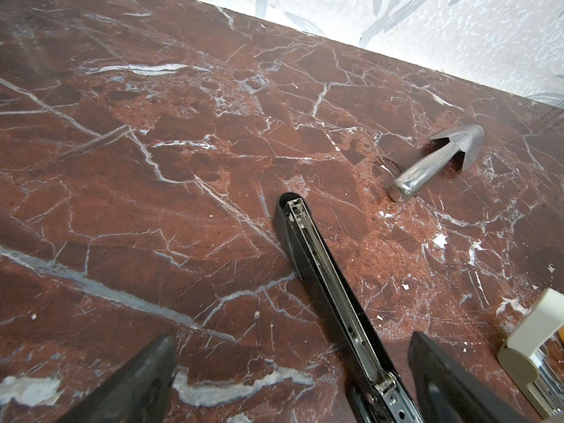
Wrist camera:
**Question:** How far does the camera sit from the spot at (313, 317)? In cm, please.
**Answer:** 18.3 centimetres

**Question:** Can you tell how far the spot at (67, 86) is from the camera? In cm, please.
**Answer:** 23.5 centimetres

**Question:** how far apart the spot at (106, 217) and the spot at (525, 92)
In cm, please.
**Answer:** 88.3 centimetres

**Question:** what's the real distance the spot at (67, 86) to the spot at (313, 317)
In cm, please.
**Answer:** 30.1 centimetres

**Question:** Tell me how far into the scene the spot at (393, 175) sits, measured from the camera. In cm, please.
**Answer:** 28.6 centimetres

**Question:** Is the spot at (389, 401) out past 33 centimetres from the camera?
**Answer:** nope

